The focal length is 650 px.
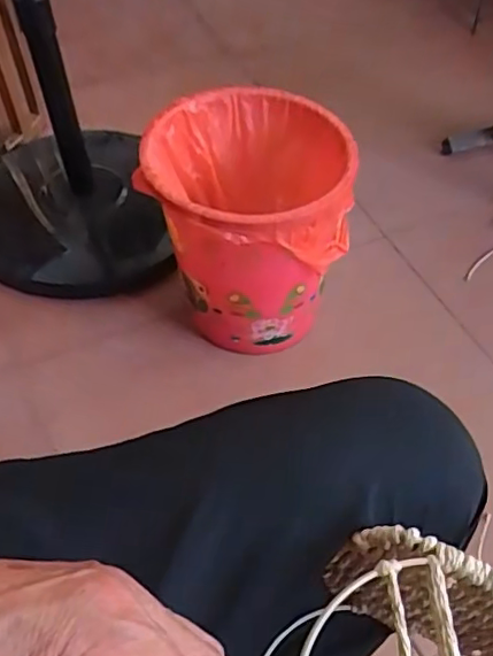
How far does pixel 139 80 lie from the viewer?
129.2 cm

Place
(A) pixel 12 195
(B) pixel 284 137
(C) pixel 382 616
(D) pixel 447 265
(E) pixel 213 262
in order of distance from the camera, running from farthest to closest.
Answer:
1. (A) pixel 12 195
2. (D) pixel 447 265
3. (B) pixel 284 137
4. (E) pixel 213 262
5. (C) pixel 382 616

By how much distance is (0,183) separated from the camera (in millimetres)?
1157

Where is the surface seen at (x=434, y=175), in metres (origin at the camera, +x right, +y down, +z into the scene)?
(0.334, -0.264, 1.165)

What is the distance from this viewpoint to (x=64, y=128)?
3.335ft

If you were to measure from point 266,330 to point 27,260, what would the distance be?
44.0 cm

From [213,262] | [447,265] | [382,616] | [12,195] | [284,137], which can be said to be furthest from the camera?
[12,195]

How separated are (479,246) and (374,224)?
182mm

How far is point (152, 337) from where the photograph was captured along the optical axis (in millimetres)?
954

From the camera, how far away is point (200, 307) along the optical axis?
35.27 inches

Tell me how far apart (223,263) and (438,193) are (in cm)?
52.3

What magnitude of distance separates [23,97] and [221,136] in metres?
0.440

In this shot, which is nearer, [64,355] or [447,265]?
[64,355]

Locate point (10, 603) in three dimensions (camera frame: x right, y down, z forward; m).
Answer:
(-0.072, 0.085, 0.200)

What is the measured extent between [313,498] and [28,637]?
0.143m

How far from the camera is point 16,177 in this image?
1173mm

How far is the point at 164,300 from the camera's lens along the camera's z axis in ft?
3.226

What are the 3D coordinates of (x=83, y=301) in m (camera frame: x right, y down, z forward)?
(-0.232, -0.032, 1.005)

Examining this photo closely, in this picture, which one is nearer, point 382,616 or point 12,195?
point 382,616

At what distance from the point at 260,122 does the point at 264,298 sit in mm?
231

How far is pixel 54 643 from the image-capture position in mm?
194

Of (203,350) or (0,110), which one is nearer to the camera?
(203,350)

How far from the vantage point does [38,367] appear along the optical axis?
3.036 feet
